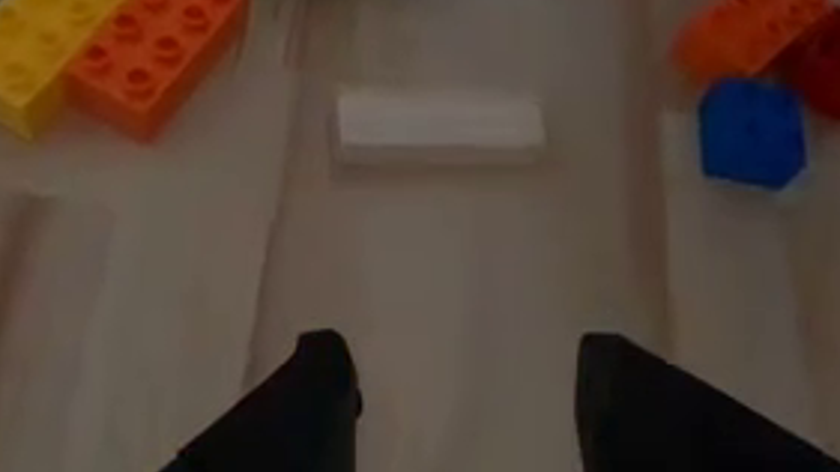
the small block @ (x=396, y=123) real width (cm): 2.6
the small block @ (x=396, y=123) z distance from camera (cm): 32.9
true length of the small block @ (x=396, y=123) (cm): 7.2
